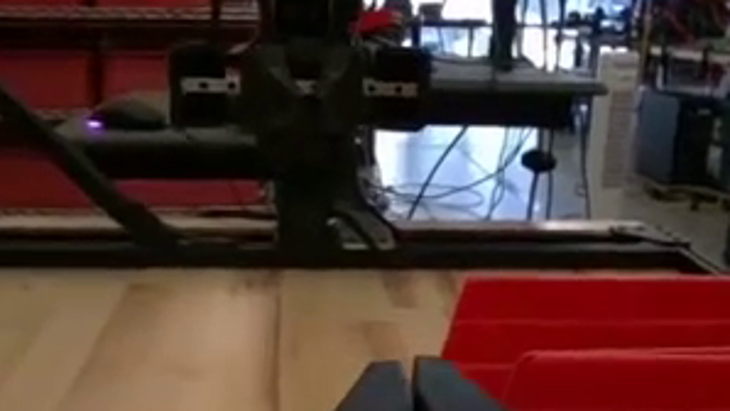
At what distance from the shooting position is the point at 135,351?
0.554 m

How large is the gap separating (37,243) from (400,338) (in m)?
0.368

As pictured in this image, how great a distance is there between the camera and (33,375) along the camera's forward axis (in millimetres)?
512

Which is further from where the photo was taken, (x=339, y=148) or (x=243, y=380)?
(x=339, y=148)

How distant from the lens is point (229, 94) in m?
0.596

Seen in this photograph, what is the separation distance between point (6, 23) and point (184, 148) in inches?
67.85

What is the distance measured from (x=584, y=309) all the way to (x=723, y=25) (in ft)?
16.803

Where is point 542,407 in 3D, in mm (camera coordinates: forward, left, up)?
(344, -76, -87)

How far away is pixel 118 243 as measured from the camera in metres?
0.740

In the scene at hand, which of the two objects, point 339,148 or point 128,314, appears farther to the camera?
point 339,148

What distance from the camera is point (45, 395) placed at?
1.595 ft

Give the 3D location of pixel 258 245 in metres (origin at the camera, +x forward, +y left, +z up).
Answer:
(0.752, 0.102, -0.039)

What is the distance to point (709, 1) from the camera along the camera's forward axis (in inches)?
196.73

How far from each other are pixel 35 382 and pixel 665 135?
4994mm

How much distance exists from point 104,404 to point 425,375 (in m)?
0.428

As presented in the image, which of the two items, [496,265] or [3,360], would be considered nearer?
[3,360]

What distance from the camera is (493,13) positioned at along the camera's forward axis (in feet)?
4.891

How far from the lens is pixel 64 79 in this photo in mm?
2549

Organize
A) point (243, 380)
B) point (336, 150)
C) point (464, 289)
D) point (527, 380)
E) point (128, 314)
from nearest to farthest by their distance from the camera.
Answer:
point (527, 380)
point (464, 289)
point (243, 380)
point (128, 314)
point (336, 150)

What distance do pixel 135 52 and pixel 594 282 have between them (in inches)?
92.05

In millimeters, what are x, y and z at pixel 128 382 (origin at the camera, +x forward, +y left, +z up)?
(507, 155, -117)

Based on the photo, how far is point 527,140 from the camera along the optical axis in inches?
57.90

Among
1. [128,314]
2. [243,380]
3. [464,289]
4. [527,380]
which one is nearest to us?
[527,380]
